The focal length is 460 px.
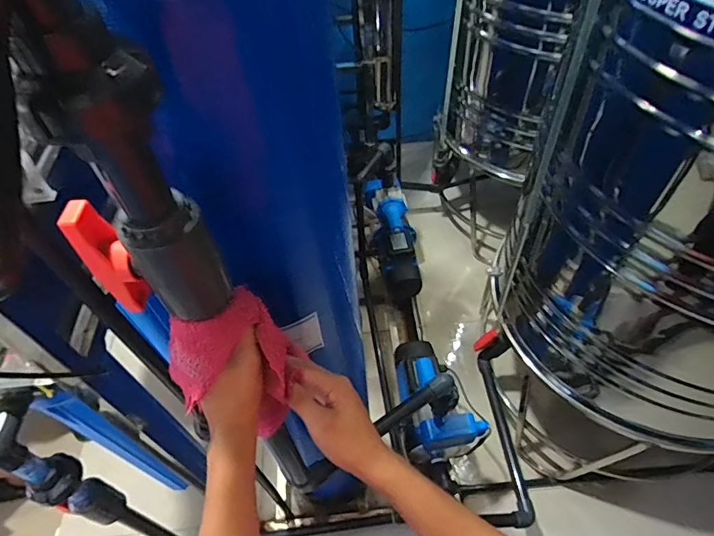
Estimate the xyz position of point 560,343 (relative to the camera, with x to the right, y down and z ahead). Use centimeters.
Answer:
(45.2, 16.8, 101.3)

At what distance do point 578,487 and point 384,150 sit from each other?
114.9cm

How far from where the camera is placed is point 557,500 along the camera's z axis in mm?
1292

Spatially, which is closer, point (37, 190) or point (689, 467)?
point (37, 190)

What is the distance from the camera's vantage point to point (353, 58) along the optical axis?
1595 mm

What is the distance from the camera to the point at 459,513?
1.360 feet

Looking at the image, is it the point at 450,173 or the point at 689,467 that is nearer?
the point at 689,467

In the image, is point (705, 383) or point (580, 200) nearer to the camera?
point (580, 200)

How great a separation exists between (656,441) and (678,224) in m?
0.644

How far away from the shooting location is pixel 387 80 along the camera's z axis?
5.350ft

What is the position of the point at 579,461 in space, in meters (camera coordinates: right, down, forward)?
(0.619, 0.537, 1.267)

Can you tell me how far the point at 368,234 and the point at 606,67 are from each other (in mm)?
1122

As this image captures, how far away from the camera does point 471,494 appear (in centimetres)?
133.4

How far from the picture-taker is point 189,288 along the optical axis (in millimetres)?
347

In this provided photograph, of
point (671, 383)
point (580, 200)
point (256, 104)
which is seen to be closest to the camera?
point (256, 104)

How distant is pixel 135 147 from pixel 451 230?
1805 mm

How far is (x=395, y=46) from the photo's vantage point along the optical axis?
154.4cm

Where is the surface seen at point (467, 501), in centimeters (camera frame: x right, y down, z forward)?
(32.2, 68.0, 132.7)

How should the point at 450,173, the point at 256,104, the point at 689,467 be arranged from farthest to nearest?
the point at 450,173
the point at 689,467
the point at 256,104

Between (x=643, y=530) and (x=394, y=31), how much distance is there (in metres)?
1.656

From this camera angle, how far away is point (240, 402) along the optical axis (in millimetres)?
404

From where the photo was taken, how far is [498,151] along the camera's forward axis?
1.590 meters

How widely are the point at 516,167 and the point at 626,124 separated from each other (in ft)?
3.041
